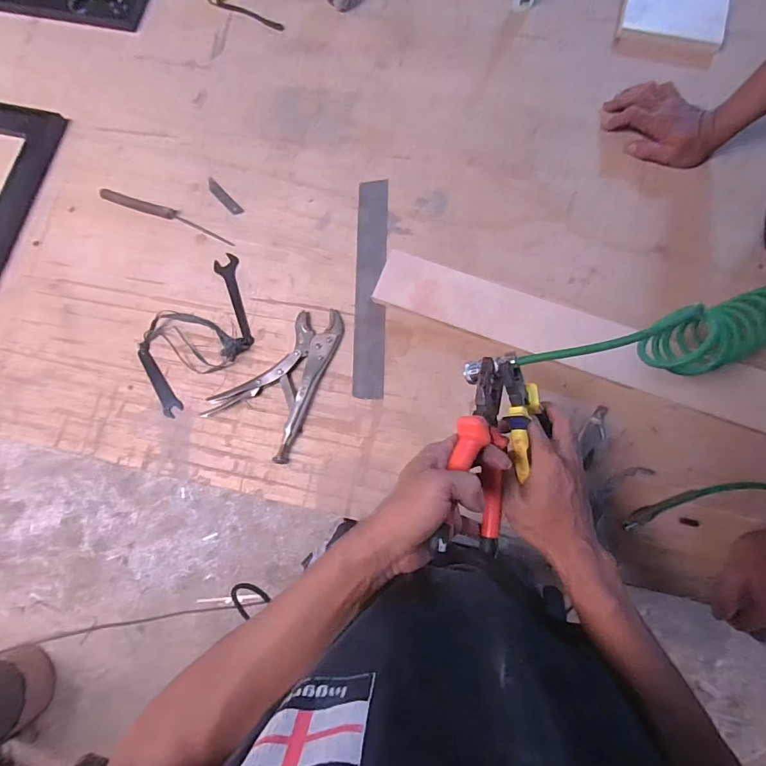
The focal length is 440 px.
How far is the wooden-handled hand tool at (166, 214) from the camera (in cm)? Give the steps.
Edges: (99, 193), (232, 242)
True span across the view ≈ 22.1 cm
Apparent span = √((232 − 99)² + (242 − 193)²) = 142 px
Distance = focal length × true span ÷ apparent span = 440 × 22.1 ÷ 142 = 68.5 cm
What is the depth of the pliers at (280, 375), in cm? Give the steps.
Edges: (338, 311), (273, 461)
True span across the view ≈ 23.2 cm
Apparent span = √((338 − 273)² + (461 − 311)²) = 163 px
Distance = focal length × true span ÷ apparent span = 440 × 23.2 ÷ 163 = 62.6 cm
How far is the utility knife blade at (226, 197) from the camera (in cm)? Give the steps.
Edges: (207, 179), (241, 214)
True span across the view ≈ 7.7 cm
Apparent span = √((241 − 207)² + (214 − 179)²) = 49 px
Distance = focal length × true span ÷ apparent span = 440 × 7.7 ÷ 49 = 69.1 cm
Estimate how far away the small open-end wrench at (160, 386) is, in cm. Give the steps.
Edges: (140, 346), (181, 410)
True span across the view ≈ 11.1 cm
Apparent span = √((181 − 140)² + (410 − 346)²) = 76 px
Distance = focal length × true span ÷ apparent span = 440 × 11.1 ÷ 76 = 64.3 cm
